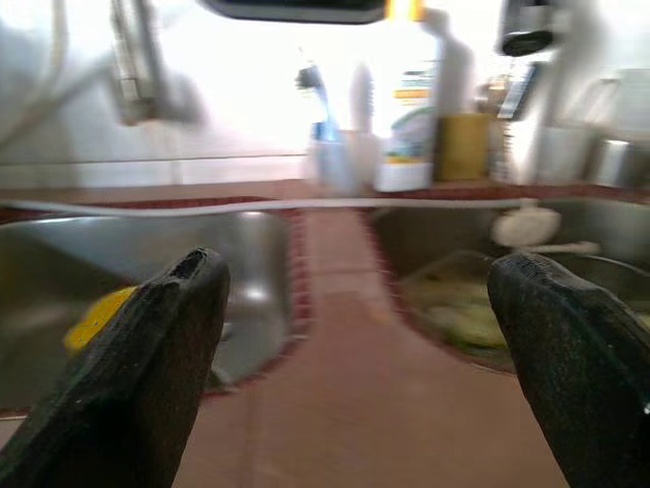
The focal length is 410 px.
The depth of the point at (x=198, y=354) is 0.082 m.
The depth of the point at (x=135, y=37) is 0.502 m.
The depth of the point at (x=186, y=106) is 0.557 m.
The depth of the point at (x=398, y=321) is 0.310 m.
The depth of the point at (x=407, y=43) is 0.476 m.
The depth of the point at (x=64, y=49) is 0.512 m.
